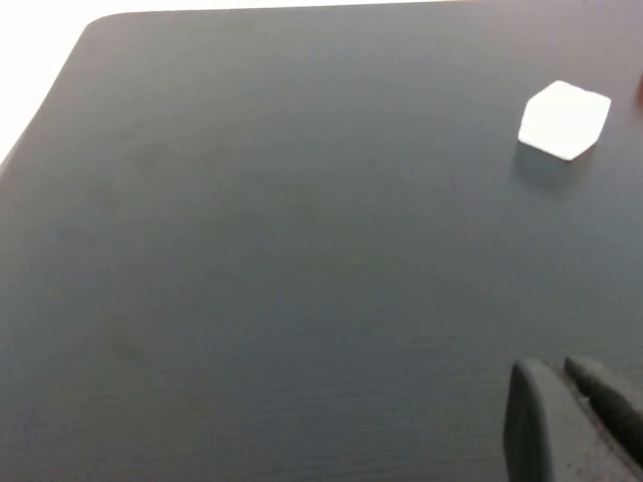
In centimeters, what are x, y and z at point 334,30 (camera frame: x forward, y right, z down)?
(51.3, 0.8, -18.1)

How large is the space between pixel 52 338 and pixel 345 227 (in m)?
0.145

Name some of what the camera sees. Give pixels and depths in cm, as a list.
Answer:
- white cube (565, 119): 35.2 cm

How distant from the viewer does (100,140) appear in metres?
0.384

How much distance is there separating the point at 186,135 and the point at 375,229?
149 mm

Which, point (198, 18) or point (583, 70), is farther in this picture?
point (198, 18)

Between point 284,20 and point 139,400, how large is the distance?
394 millimetres

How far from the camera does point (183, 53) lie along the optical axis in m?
0.483

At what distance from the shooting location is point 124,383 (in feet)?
0.798

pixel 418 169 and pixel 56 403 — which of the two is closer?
pixel 56 403

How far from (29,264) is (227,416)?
13.6cm

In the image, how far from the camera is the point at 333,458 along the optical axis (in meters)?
0.217

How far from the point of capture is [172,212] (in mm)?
327

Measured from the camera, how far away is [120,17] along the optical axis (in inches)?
21.49

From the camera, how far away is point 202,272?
291 mm

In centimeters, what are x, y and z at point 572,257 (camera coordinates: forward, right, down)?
(29.4, 11.8, 0.5)

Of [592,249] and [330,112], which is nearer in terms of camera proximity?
[592,249]

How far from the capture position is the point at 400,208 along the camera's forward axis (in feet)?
1.067
